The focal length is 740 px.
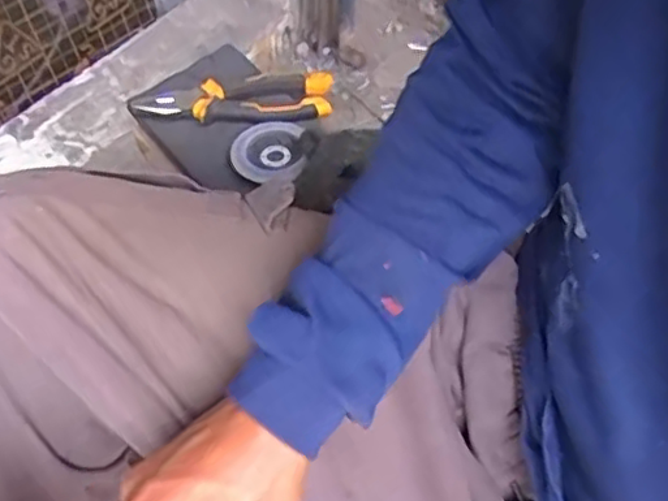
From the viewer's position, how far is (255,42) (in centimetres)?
118.1

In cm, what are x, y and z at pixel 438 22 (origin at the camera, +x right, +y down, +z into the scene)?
(17.1, -37.5, 125.4)

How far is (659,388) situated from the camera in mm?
311

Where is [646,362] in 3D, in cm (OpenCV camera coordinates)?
(13.1, 4.7, 31.4)

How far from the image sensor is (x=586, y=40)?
29.9cm

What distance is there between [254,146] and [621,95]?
0.469 m

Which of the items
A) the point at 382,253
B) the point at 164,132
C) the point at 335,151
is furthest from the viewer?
the point at 164,132

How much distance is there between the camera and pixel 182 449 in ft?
1.107

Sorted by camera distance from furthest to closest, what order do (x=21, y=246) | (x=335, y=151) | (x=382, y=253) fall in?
(x=335, y=151) → (x=21, y=246) → (x=382, y=253)

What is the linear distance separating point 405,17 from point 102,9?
0.491m

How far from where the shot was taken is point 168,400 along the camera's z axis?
0.417 metres

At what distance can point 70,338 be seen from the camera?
41.9cm

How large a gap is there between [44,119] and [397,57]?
569mm

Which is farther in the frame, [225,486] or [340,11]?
[340,11]

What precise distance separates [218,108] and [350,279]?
1.396 ft

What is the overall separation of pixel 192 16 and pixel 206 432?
993 millimetres

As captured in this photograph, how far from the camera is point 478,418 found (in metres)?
0.419

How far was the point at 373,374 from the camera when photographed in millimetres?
349

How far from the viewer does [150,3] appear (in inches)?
48.64

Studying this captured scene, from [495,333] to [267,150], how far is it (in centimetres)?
35.7

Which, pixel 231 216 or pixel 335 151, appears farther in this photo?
pixel 335 151

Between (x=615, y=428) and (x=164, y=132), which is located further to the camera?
(x=164, y=132)

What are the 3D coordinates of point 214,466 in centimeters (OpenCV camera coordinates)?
(-5.3, 9.6, 32.4)
